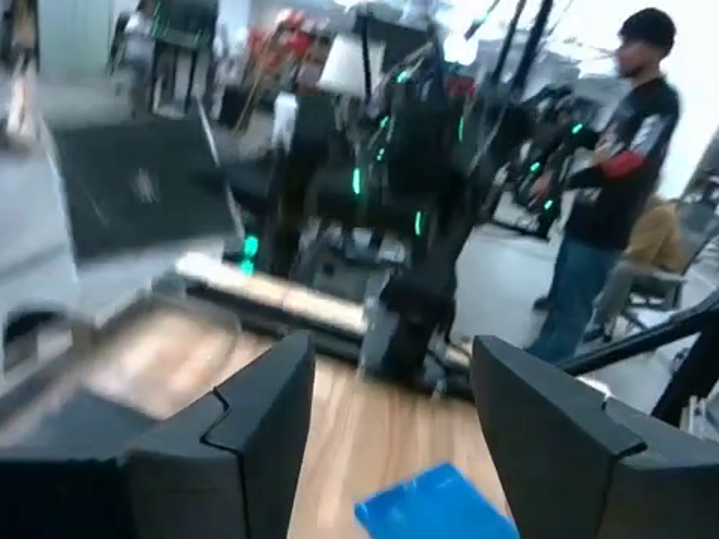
> how about the spot at pixel (584, 294), is it farther than 1.7 m from the camera
Yes
> how about the table located at (325, 434), is it farther than 1.4 m from the camera
No
> how about the spot at pixel (164, 336), is it farther than 0.8 m from the camera
No
> how about the spot at pixel (674, 104), is it farther than 1 m from the camera
Yes
